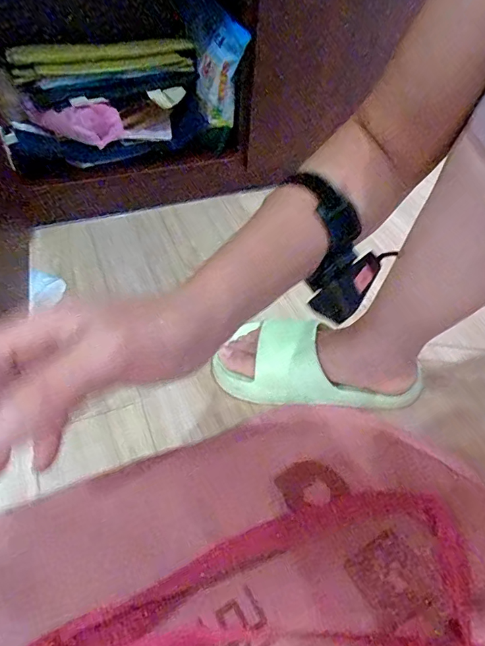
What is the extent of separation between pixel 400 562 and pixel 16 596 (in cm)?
19.2

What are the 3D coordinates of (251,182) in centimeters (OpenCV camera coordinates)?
(1.8, -28.9, 88.9)

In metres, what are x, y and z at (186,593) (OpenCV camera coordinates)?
(-0.026, 0.124, 0.205)

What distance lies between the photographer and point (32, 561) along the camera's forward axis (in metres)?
0.213

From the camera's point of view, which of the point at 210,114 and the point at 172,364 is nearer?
the point at 172,364

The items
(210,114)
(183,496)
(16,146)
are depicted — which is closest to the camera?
(183,496)

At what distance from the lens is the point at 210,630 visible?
0.200 metres

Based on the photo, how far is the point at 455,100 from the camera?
0.298 m

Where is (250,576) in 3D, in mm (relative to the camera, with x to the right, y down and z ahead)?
(4, 124, 217)

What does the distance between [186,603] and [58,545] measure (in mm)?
70

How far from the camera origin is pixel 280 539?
0.757ft

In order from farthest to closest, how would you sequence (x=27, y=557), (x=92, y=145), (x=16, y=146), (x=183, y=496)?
(x=92, y=145) → (x=16, y=146) → (x=183, y=496) → (x=27, y=557)

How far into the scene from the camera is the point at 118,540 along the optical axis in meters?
0.226

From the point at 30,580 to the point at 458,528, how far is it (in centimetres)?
23.3

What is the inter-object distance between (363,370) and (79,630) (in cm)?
37.2

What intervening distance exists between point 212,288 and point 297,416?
128 millimetres

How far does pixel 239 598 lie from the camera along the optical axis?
0.690 feet

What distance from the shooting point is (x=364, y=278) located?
337mm

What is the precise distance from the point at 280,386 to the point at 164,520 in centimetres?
31.1

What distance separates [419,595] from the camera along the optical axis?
0.765 ft

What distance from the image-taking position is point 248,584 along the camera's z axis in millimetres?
215

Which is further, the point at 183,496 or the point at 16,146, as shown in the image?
the point at 16,146

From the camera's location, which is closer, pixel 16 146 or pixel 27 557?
pixel 27 557
